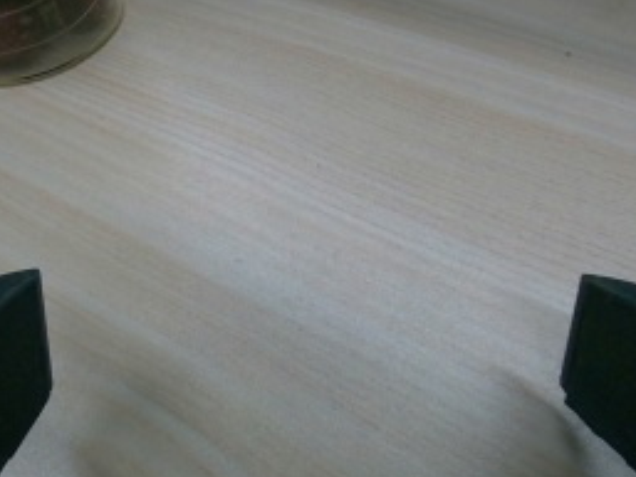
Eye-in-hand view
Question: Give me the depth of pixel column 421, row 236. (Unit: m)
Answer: 0.126 m.

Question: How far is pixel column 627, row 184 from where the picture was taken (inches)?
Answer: 5.3 in.

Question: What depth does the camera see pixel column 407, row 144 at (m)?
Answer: 0.142 m.

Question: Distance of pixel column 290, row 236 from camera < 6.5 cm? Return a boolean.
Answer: False

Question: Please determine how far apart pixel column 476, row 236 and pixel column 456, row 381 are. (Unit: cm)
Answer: 3.6 cm.

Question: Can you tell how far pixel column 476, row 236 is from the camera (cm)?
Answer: 12.7 cm.

